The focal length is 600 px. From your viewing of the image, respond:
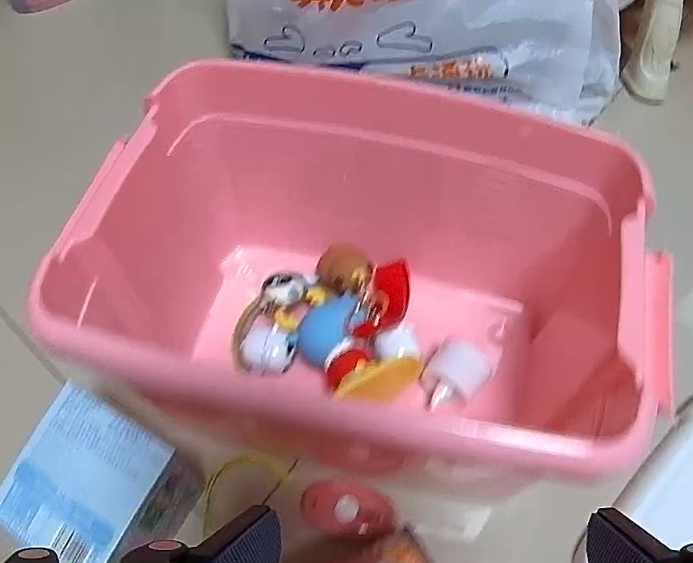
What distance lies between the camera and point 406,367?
34.6cm

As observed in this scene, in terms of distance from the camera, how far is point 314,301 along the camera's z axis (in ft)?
1.249

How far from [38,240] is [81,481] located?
0.257 metres

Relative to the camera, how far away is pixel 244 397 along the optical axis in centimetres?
21.5

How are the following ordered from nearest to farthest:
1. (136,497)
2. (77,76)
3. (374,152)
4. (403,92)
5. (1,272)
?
(136,497) < (403,92) < (374,152) < (1,272) < (77,76)

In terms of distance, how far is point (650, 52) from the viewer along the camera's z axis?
52.4 centimetres

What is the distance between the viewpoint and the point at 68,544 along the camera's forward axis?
0.857ft

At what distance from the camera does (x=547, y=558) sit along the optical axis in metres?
0.319

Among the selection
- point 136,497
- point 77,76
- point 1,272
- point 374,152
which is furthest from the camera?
point 77,76

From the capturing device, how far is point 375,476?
33.3cm

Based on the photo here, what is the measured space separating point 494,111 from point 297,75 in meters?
0.107

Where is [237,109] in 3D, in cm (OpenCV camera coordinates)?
(-6.5, -10.2, 34.2)

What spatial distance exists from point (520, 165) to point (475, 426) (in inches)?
6.77

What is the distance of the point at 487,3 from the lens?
451mm

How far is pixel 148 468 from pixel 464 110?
0.245m

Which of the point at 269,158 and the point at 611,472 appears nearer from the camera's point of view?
the point at 611,472

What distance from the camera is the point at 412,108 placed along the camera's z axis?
31.5cm

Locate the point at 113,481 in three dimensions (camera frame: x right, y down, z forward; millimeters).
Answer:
(-122, 97, 279)

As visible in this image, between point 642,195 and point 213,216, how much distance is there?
0.267 metres

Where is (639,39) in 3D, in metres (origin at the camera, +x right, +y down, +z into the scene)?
(0.286, -0.261, 0.529)

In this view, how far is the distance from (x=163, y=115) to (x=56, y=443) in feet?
0.609

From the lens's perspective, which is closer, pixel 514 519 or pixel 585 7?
pixel 514 519

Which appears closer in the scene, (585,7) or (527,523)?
(527,523)
